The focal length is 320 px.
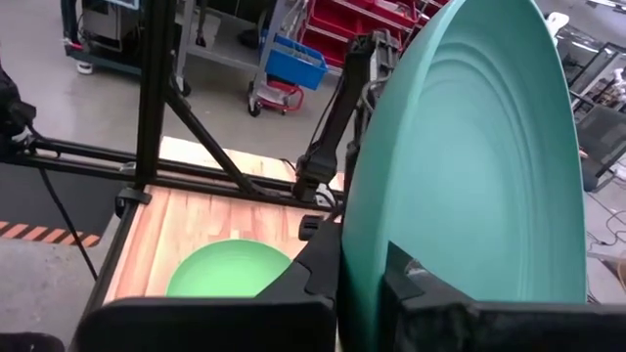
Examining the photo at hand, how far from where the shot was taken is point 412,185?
138 millimetres

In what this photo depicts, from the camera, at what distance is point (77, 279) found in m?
1.186

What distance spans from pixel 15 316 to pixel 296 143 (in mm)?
1867

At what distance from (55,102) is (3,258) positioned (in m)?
1.187

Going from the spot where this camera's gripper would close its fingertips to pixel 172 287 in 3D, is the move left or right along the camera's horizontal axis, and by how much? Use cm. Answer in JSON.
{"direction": "left", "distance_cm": 23.7}

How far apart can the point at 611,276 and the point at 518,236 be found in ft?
11.962

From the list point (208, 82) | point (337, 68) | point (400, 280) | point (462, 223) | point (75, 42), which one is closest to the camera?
point (400, 280)

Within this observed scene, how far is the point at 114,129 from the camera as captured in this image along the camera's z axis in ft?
6.388

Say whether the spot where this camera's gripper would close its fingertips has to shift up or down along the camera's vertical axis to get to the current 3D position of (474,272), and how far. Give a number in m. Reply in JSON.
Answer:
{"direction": "down", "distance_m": 0.033}

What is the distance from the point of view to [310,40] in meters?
3.428

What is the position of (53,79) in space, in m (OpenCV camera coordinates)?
(-1.752, -0.648, 2.091)

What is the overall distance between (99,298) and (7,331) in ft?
2.956

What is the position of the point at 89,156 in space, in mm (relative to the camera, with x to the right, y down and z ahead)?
(-480, -42, 665)

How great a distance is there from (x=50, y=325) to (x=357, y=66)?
4.231 feet

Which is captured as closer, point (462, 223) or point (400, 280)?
point (400, 280)

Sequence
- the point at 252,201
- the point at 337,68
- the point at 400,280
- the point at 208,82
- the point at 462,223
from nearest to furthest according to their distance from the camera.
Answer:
the point at 400,280, the point at 462,223, the point at 252,201, the point at 208,82, the point at 337,68

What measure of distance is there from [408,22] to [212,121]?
8.111 ft

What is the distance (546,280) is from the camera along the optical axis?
190 mm

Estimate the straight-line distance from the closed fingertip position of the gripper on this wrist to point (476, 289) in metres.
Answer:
0.105

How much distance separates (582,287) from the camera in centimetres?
18.2

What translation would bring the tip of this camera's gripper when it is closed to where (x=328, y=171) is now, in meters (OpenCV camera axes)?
(0.020, -0.030, 0.634)

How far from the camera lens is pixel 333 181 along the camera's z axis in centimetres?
93.1

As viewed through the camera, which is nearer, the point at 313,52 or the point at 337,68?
the point at 313,52

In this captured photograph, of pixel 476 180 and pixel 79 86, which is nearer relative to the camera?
pixel 476 180

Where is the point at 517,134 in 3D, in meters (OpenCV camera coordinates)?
(0.122, -0.025, 0.189)

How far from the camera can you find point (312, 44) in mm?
3464

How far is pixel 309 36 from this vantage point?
3.403 metres
